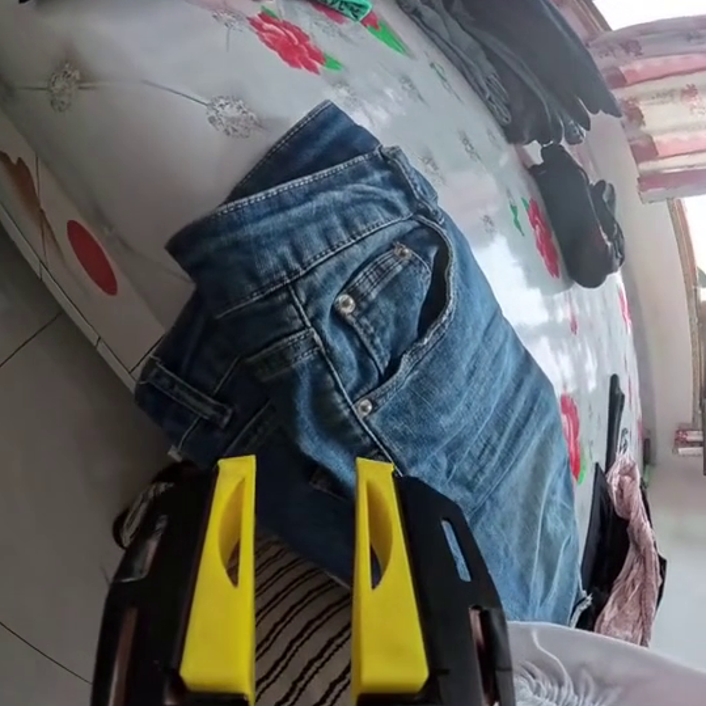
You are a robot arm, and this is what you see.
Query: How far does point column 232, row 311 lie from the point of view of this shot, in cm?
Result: 19.6
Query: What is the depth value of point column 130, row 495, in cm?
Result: 85.2
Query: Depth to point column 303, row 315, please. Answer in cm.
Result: 19.9
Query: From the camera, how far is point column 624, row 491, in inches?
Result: 36.9
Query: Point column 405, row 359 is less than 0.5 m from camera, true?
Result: Yes
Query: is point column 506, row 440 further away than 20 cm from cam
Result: Yes
